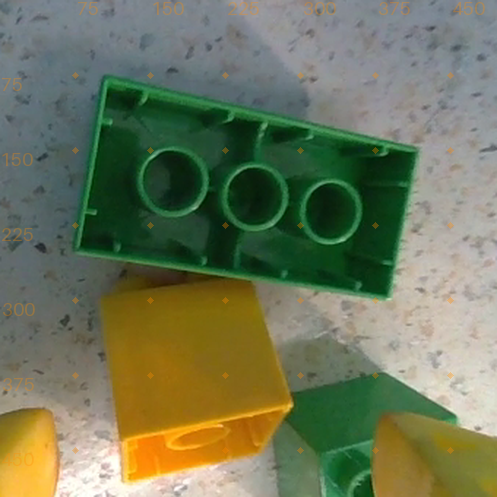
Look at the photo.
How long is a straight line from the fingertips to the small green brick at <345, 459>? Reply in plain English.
The gap between the jaw tips and the small green brick at <345, 459> is about 33 mm.
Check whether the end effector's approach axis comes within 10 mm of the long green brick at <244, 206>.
No.
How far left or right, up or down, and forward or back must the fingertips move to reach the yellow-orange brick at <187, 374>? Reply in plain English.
In the tool frame, the yellow-orange brick at <187, 374> is offset from the fingertips by 5 mm left, 1 mm up and 15 mm forward.
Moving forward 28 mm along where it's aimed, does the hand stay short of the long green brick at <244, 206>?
Yes.
